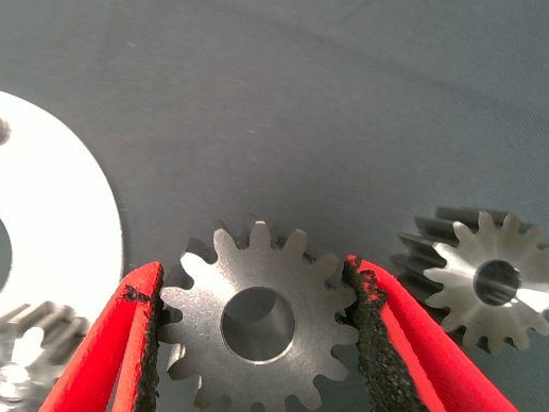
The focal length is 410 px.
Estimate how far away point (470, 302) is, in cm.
13.6
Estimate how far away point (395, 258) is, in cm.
16.1
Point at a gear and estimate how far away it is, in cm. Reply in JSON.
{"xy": [256, 323], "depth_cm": 9.0}
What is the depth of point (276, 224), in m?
0.165
